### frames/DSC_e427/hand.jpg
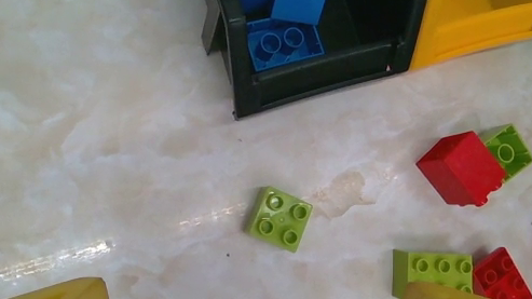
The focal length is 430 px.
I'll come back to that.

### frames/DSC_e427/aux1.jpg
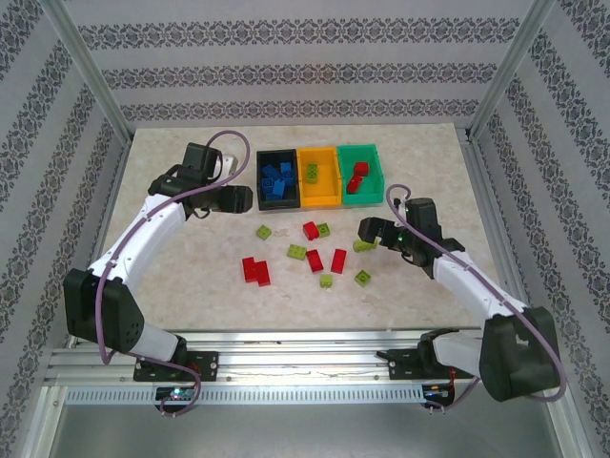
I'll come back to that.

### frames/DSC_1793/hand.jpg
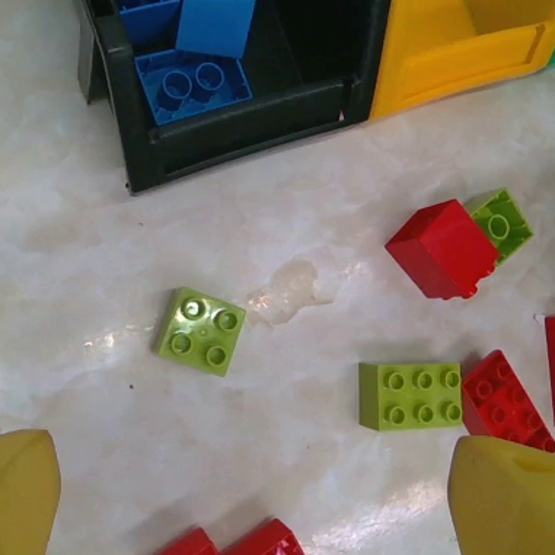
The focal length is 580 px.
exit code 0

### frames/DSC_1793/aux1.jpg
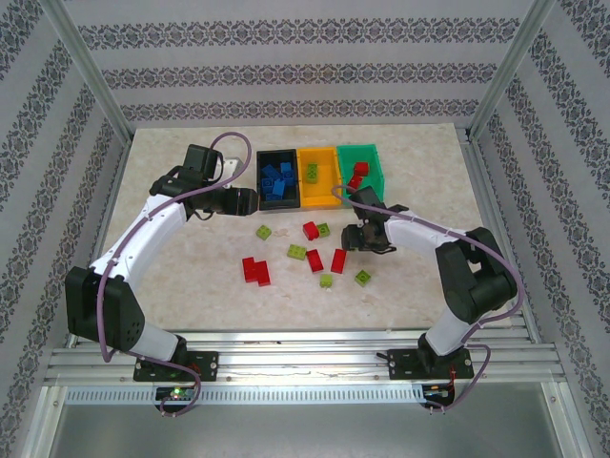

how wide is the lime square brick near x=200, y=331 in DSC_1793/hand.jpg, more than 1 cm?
yes
